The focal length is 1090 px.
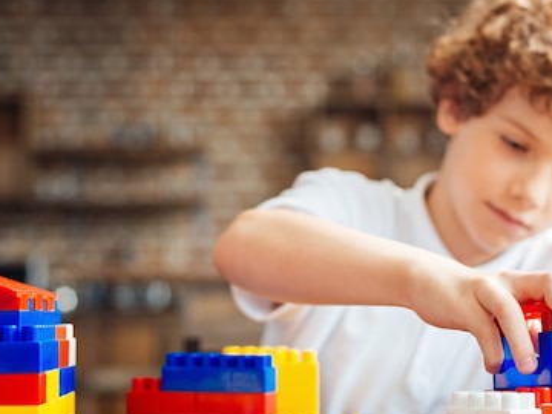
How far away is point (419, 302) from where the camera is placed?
3.01 feet

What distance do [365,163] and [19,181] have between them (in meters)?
1.78

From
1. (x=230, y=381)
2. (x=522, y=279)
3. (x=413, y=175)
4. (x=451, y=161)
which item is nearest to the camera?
(x=522, y=279)

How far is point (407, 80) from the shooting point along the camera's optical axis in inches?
221

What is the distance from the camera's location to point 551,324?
31.8 inches

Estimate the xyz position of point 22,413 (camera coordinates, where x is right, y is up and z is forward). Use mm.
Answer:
(-165, -134, 725)

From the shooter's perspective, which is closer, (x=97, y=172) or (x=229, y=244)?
(x=229, y=244)

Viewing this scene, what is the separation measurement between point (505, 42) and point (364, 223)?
35cm

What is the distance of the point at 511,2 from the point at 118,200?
14.5 ft

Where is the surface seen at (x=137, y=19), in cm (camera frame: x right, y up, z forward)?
(-75, 102, 599)

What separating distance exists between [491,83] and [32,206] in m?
4.46

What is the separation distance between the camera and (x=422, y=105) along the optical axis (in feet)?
18.3

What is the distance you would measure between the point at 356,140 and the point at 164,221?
3.63 feet

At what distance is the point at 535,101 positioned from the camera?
1407 millimetres

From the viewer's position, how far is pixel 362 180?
1724 mm

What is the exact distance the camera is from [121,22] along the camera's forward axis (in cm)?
599

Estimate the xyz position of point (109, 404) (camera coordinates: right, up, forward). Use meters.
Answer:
(-0.66, -0.78, 4.39)

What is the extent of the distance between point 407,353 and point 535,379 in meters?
0.73

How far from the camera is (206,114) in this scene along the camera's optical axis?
5.92m

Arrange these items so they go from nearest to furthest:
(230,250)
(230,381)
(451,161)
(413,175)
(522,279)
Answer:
(522,279)
(230,381)
(230,250)
(451,161)
(413,175)

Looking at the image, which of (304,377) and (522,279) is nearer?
(522,279)

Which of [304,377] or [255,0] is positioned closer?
[304,377]

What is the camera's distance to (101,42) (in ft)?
19.6
